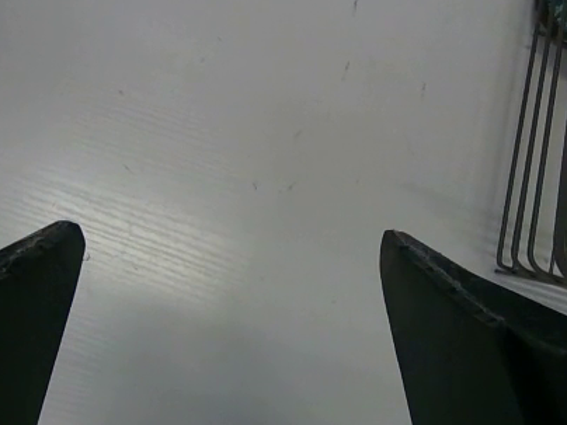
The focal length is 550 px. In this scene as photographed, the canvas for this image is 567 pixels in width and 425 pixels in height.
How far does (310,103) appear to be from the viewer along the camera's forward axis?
16.15 inches

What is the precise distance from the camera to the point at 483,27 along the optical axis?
45.1cm

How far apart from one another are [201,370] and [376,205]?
17.0 centimetres

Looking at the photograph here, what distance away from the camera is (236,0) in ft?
1.34

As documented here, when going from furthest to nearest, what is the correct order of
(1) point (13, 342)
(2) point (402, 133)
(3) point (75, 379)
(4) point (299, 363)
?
(2) point (402, 133), (4) point (299, 363), (3) point (75, 379), (1) point (13, 342)

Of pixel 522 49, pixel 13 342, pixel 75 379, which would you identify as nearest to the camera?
pixel 13 342

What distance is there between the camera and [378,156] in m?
0.42

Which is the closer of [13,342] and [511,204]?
[13,342]

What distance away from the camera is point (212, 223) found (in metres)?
0.38

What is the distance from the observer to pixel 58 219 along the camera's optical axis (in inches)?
14.25

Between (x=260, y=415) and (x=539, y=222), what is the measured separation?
0.26m

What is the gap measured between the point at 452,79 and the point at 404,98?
0.04 meters

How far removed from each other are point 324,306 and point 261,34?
0.21 meters

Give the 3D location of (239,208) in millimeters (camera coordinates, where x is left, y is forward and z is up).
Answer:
(32, 389, 3)

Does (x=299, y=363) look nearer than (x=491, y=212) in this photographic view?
Yes

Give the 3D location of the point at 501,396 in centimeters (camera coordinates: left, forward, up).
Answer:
(-3.1, 8.1, -2.6)

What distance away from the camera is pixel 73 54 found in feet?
1.24

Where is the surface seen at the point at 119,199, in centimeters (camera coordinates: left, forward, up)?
(11.2, 37.2, 0.9)

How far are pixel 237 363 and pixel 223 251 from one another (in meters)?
0.07

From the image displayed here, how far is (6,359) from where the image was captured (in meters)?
0.11

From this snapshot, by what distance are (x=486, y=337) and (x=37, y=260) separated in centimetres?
9.2

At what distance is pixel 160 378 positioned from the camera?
36.2 cm

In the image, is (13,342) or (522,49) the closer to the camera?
(13,342)
